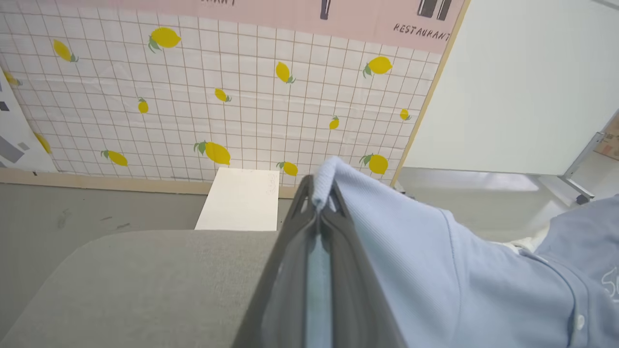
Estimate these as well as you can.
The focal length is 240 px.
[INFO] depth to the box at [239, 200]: 0.75 metres
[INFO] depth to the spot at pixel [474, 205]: 1.14 metres
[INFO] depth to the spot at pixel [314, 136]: 0.82 metres
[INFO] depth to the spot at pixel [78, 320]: 0.26 metres
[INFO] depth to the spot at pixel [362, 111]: 0.78 metres
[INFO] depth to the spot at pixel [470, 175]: 1.36 metres
